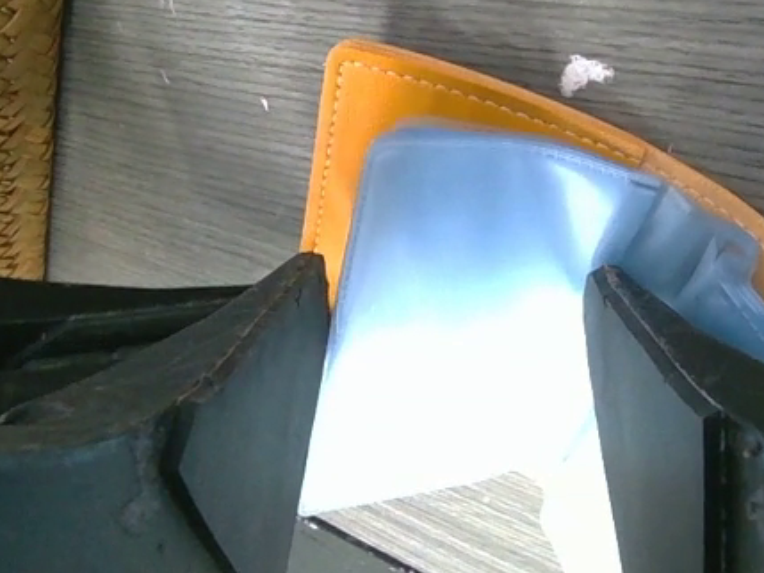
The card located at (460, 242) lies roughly 18 millimeters from the fingertips.
